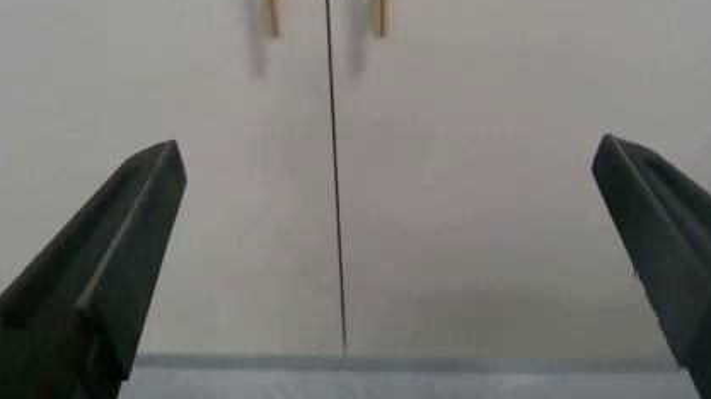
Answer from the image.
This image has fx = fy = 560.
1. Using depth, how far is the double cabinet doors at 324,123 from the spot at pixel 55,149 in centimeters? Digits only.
25.8
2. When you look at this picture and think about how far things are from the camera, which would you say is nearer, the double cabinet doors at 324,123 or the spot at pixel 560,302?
double cabinet doors at 324,123
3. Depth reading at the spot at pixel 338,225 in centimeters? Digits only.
59.3
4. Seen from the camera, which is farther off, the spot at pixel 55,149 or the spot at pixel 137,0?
spot at pixel 55,149
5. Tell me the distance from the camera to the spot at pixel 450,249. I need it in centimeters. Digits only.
61.7
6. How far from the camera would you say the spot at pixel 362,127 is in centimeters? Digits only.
50.7
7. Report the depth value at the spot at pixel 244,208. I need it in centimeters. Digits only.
57.3
